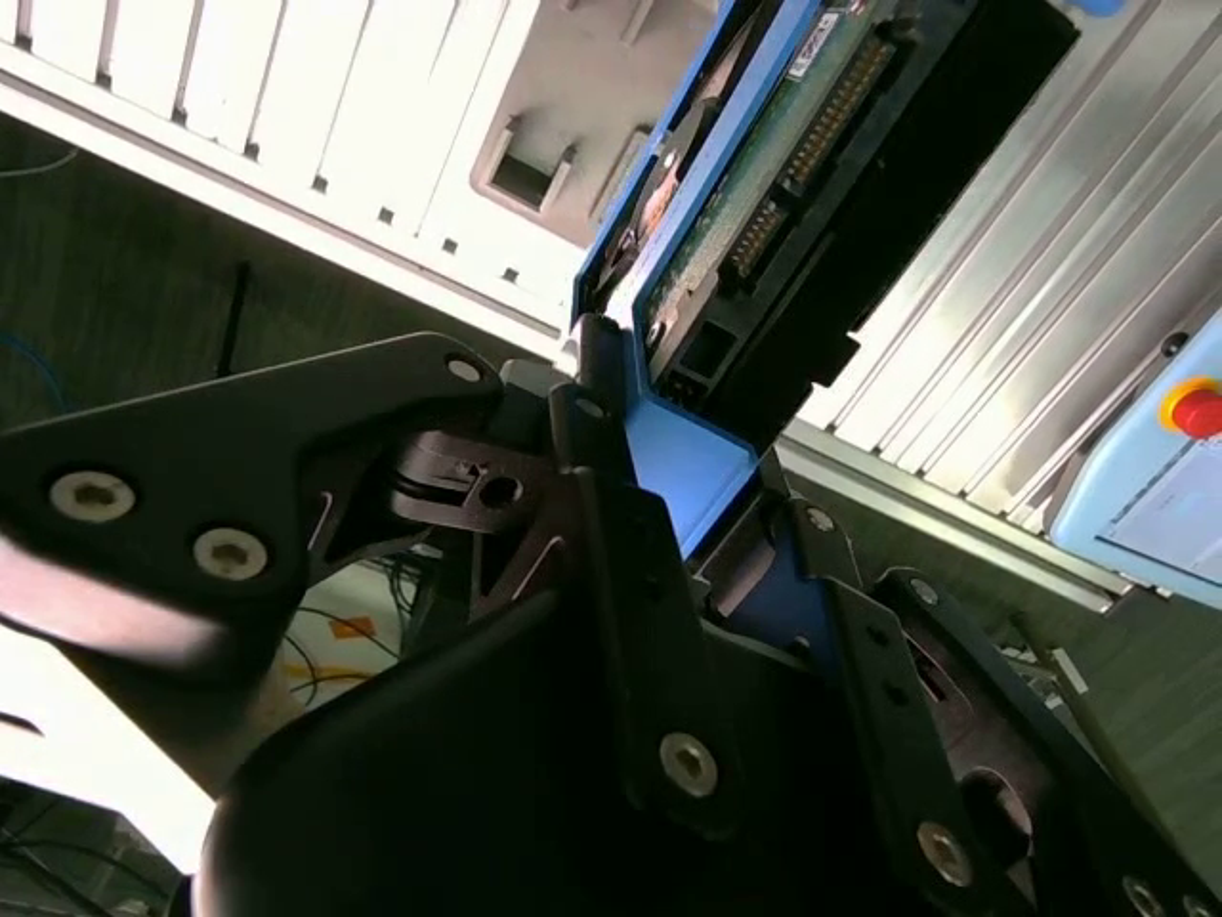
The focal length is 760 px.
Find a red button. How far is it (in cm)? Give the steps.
Position in the image: (1198, 411)
Endpoints: (1196, 390), (1196, 438)
Span in the image = 438 − 390 = 48 px
Actual span ≈ 2.9 cm
Depth = focal length × actual span / span in the image = 760 × 2.9 / 48 = 45.9 cm
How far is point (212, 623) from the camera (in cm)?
6.3
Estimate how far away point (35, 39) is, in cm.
39.3
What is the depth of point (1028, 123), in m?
0.417
